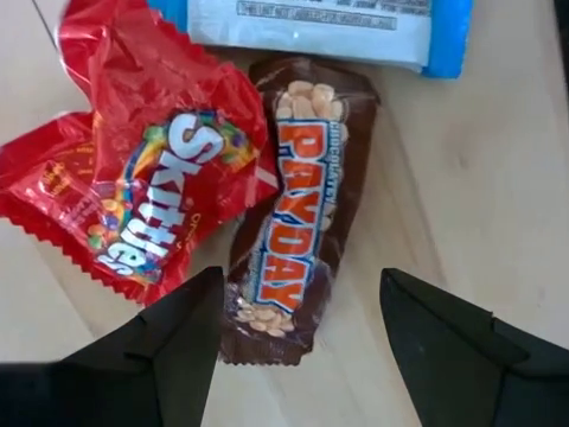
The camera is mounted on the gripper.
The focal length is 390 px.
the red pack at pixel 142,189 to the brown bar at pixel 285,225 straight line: 4 cm.
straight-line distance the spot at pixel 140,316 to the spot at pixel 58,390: 4 cm.
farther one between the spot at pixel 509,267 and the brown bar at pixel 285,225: The spot at pixel 509,267.
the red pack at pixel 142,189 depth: 9 cm.
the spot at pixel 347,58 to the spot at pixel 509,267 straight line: 11 cm.
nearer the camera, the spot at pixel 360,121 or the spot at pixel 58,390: The spot at pixel 58,390.
